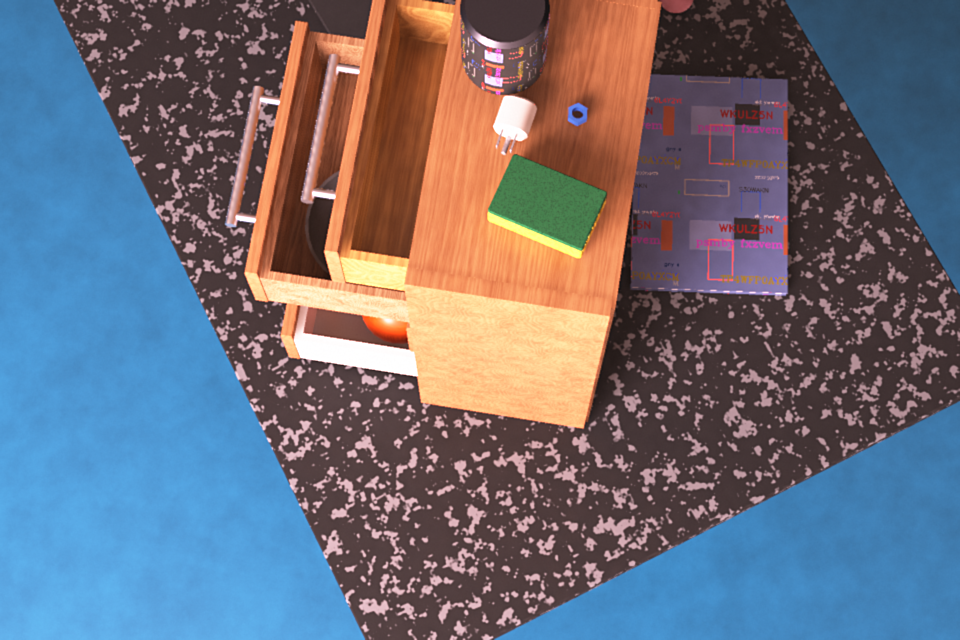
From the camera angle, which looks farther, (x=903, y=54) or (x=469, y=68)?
(x=903, y=54)

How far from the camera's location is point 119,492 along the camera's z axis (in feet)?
9.201

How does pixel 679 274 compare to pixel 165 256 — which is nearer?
pixel 679 274

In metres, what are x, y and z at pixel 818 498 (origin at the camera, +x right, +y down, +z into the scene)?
(0.485, 0.256, 2.799)

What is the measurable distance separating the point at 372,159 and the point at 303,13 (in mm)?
513

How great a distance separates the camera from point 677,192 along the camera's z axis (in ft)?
7.077

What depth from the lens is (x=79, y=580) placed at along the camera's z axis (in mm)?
2772

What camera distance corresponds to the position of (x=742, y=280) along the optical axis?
213.1cm

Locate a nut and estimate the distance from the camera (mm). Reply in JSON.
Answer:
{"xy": [576, 120], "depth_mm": 1690}

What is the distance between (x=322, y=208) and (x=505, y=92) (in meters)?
0.278

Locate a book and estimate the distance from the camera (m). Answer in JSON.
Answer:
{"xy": [711, 187], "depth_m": 2.159}

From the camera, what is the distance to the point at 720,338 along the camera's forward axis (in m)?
2.124

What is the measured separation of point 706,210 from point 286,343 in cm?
48.6

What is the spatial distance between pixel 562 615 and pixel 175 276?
0.754 m

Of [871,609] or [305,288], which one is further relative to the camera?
[871,609]

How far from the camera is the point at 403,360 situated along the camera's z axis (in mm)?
2040

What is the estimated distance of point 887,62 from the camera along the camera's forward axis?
2.972 metres

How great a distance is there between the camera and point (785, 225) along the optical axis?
214.7cm

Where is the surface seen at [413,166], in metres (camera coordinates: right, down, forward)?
(-0.061, -0.142, 1.803)
